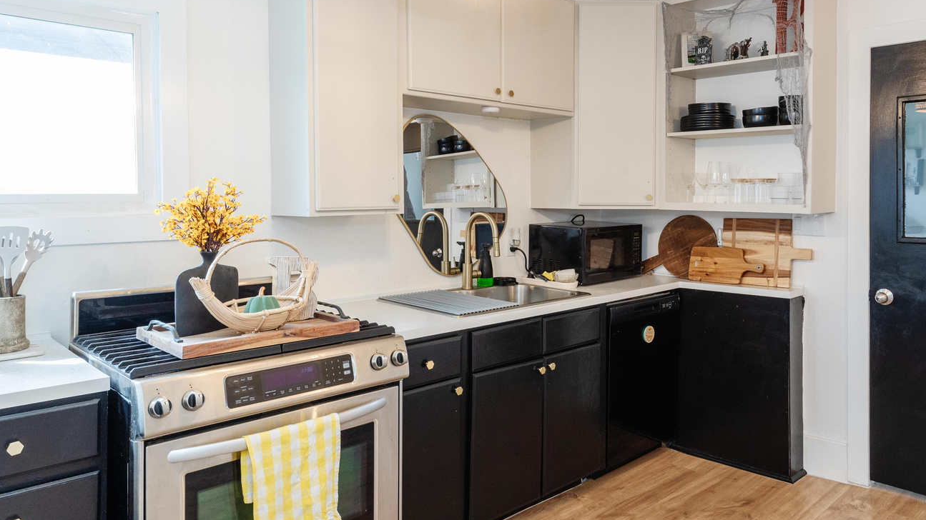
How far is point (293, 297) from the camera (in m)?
1.99
